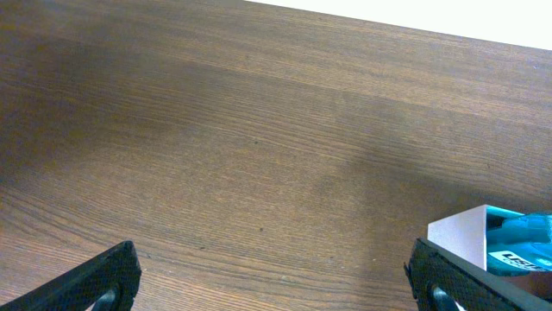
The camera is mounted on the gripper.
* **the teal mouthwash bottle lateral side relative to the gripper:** right
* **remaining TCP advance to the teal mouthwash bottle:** 3.5 inches
